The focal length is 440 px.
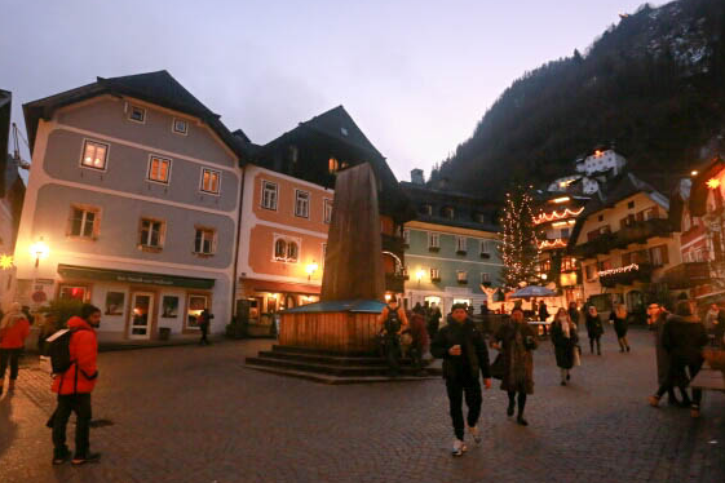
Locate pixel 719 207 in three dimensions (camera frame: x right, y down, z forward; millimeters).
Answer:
(20080, -1917, 25268)

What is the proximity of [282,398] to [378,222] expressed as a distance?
6.76 meters

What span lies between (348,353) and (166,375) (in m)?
4.54

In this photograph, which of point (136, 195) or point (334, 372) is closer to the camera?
point (334, 372)

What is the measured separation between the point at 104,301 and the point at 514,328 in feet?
59.7

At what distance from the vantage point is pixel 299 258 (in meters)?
26.0

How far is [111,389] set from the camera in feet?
28.7

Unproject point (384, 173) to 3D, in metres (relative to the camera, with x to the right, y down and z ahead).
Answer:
(1.67, -5.25, 33.98)

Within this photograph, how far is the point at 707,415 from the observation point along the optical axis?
21.3 feet

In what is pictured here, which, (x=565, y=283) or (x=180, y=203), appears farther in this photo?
(x=565, y=283)

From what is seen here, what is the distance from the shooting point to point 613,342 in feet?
64.1

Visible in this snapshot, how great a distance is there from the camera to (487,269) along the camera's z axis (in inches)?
1571

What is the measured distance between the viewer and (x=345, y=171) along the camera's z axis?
14405mm

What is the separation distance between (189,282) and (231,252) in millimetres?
3156

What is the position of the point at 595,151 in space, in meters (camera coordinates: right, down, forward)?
(41.80, -16.13, 80.16)

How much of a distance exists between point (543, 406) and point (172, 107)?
2156 centimetres

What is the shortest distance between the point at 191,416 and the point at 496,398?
5437 mm

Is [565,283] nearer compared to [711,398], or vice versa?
[711,398]

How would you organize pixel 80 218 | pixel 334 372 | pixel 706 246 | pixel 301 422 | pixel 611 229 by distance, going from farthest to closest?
pixel 611 229 > pixel 706 246 > pixel 80 218 > pixel 334 372 > pixel 301 422

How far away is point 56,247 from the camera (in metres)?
17.7

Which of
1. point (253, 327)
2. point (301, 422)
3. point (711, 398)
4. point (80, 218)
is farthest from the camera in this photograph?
point (253, 327)

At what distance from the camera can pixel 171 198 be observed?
70.4ft

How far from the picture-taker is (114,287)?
19.0m
